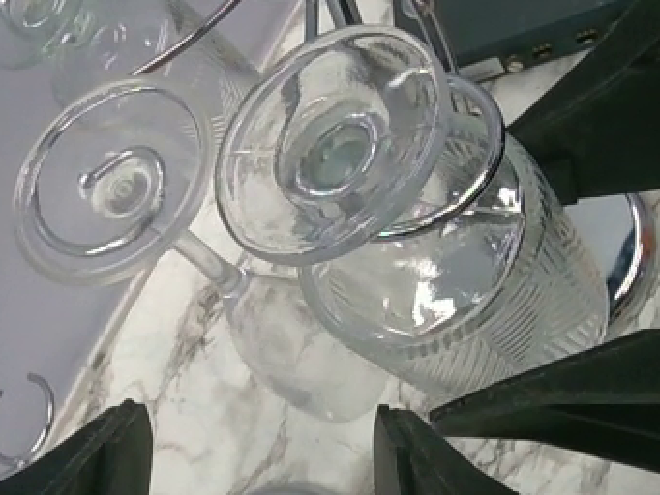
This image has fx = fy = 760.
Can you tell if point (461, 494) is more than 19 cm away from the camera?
no
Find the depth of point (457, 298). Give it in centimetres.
about 18 cm
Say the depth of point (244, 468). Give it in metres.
about 0.56 m
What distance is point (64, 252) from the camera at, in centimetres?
about 22 cm
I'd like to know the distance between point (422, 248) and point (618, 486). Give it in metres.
about 0.33 m
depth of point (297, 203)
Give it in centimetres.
about 16 cm
